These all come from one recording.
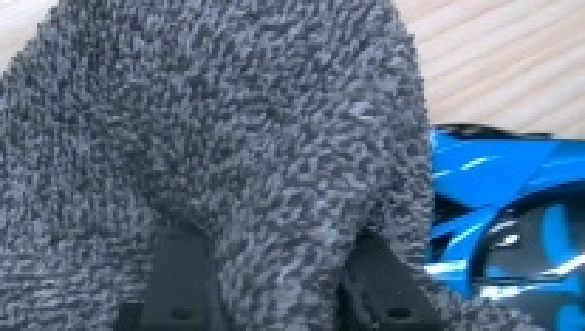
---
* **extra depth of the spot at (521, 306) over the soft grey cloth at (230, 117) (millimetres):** 26
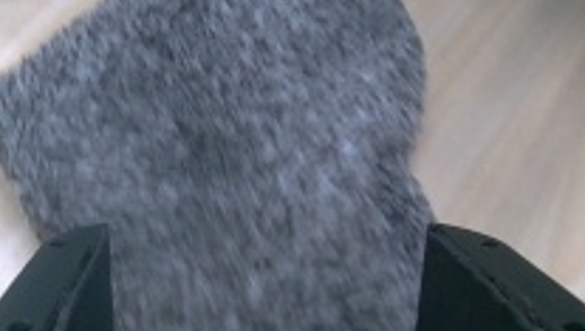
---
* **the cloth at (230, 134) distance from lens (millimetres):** 146
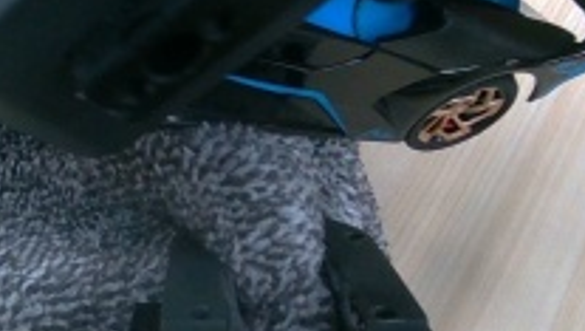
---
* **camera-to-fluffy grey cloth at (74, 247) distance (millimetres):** 88
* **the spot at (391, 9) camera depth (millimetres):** 97
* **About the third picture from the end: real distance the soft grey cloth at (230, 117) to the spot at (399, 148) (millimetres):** 25
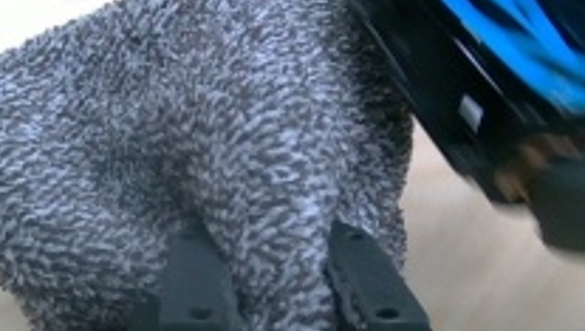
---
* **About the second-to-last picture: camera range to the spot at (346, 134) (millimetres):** 102
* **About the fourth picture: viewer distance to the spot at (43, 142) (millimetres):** 92
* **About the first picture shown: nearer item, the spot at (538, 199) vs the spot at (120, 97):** spot at (120, 97)
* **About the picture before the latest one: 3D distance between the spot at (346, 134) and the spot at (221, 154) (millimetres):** 25
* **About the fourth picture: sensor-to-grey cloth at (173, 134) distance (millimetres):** 89
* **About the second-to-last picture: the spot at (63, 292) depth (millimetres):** 87
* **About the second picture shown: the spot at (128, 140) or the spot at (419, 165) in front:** spot at (128, 140)
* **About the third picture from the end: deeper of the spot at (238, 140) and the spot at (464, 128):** spot at (464, 128)
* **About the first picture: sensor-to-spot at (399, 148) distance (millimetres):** 94
